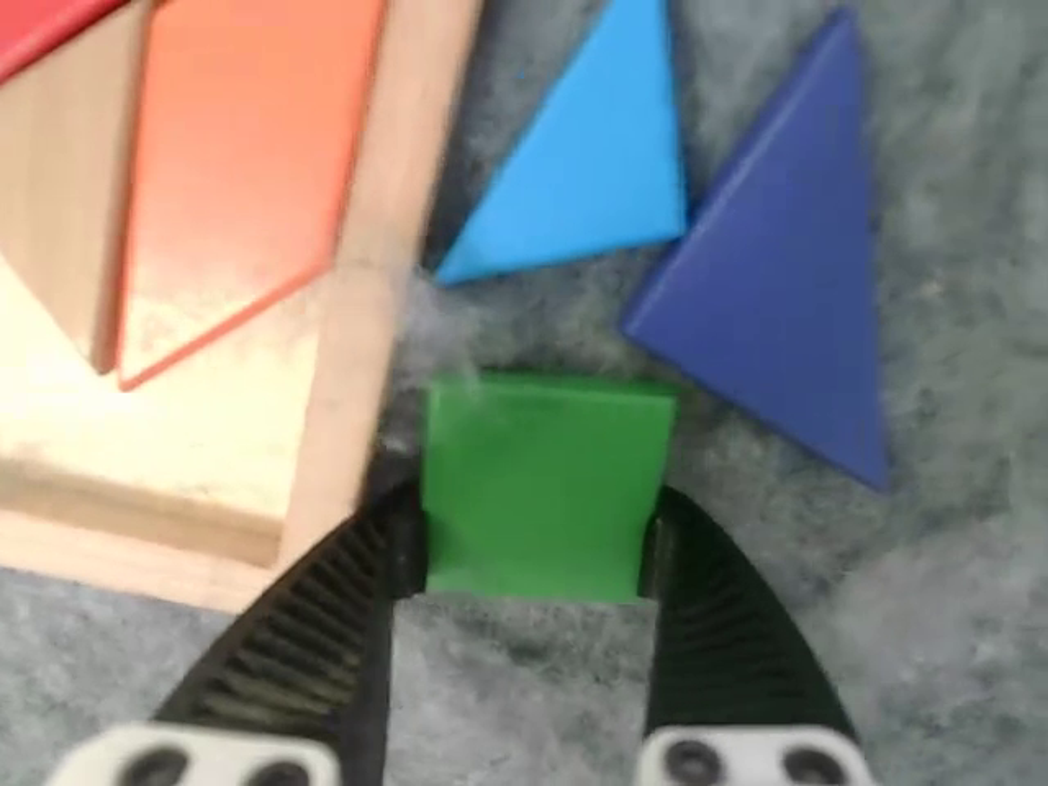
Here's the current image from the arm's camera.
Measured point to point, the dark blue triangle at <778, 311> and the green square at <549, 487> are 1.6 inches apart.
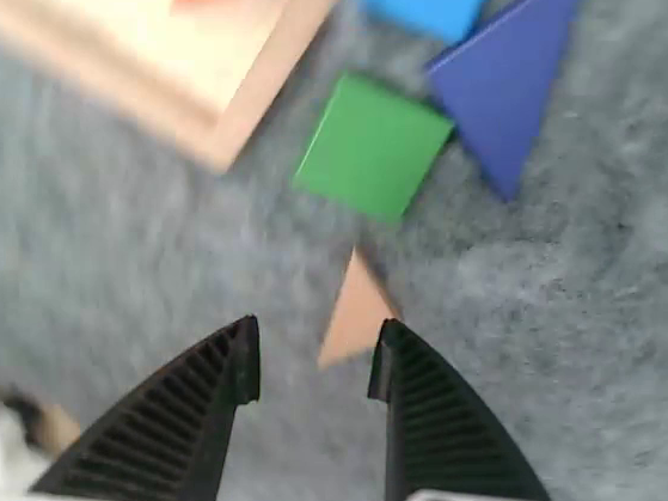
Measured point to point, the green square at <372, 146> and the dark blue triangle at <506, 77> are 1.5 inches apart.
